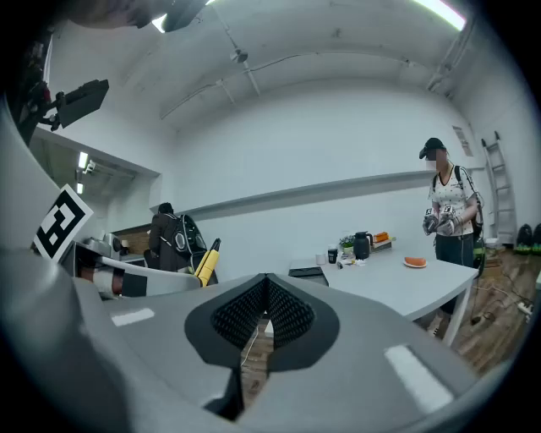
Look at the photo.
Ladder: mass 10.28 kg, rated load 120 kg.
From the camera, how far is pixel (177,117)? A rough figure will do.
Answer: The camera is 1.8 m from pixel (177,117).
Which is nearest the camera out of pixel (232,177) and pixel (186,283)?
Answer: Looks like pixel (186,283).
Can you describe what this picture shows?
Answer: A wide fisheye view past a gray gripper shows a white-walled room with a table holding several items, a person standing beside it on the right, and another person with a backpack on the left.
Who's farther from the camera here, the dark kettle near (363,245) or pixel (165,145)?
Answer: I'd go with pixel (165,145).
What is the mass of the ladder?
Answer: The ladder has a mass of 10.28 kg.
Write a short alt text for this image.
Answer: Fisheye gripper view of two people in a white room with a table of assorted items.
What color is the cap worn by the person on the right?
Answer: The cap is black.
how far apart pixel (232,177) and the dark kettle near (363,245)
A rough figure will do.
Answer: It comes to 1.6 m.
